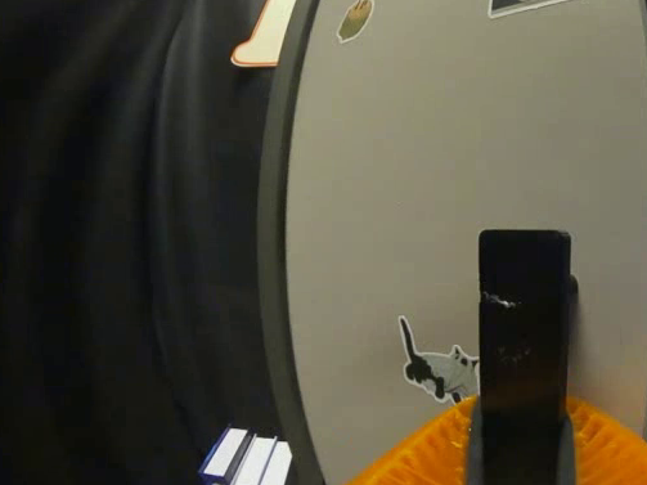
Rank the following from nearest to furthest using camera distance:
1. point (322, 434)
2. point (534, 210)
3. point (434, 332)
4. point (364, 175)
point (534, 210) < point (434, 332) < point (364, 175) < point (322, 434)

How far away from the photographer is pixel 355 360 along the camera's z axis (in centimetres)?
23.6

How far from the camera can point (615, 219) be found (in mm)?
111

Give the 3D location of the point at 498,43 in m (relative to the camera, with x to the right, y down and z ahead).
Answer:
(0.068, -0.100, 0.149)

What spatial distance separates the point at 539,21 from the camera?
13.3 centimetres

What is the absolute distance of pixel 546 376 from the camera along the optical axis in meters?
0.103

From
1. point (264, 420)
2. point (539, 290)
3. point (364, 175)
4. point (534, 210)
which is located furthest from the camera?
point (264, 420)

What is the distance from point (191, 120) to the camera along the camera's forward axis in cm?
77.2

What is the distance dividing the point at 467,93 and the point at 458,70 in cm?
1.6

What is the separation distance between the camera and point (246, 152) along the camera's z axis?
2.498 feet

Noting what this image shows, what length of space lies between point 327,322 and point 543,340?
0.557 feet

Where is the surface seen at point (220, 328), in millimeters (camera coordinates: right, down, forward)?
(-213, 181, 776)

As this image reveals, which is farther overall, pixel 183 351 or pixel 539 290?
pixel 183 351

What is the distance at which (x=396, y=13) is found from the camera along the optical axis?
0.210 m

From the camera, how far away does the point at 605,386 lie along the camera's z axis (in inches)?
4.46

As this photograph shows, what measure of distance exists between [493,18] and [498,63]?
1.16 inches

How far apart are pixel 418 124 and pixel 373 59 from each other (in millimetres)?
70

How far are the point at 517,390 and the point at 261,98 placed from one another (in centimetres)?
76.2

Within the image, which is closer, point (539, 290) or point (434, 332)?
point (539, 290)

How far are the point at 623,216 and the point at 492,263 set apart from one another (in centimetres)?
5.2

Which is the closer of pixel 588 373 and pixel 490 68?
pixel 588 373

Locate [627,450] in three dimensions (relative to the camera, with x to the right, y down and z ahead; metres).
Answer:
(0.072, 0.069, 0.076)

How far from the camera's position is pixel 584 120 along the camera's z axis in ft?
0.392
